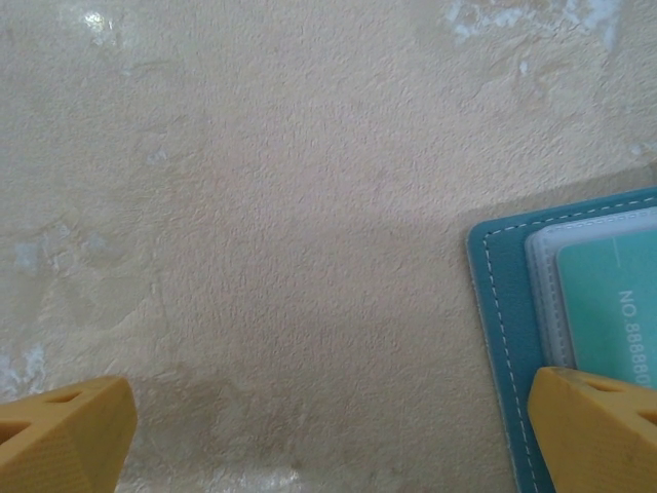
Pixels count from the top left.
[INFO] Wrist image vertical direction from the gripper's centerline for the white scuff at (470,17): Up
[INFO] fingertip closer (the teal-green credit card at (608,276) or the card holder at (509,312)): The card holder
[INFO] the white scuff at (470,17) L/R of the gripper: Right
[INFO] end effector approach distance the white scuff at (470,17): 46mm
